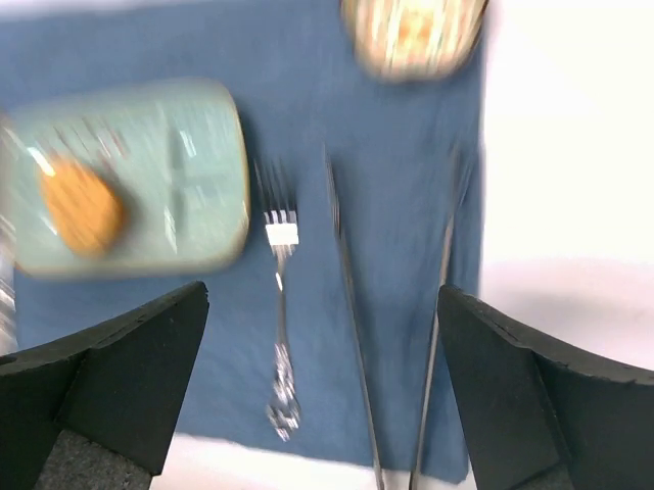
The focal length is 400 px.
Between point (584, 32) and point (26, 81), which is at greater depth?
point (26, 81)
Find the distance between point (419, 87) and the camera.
~28.5 cm
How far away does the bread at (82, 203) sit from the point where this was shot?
~30.2 cm
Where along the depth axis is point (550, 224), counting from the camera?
~27.4 cm
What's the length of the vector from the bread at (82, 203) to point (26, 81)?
~14.7 cm
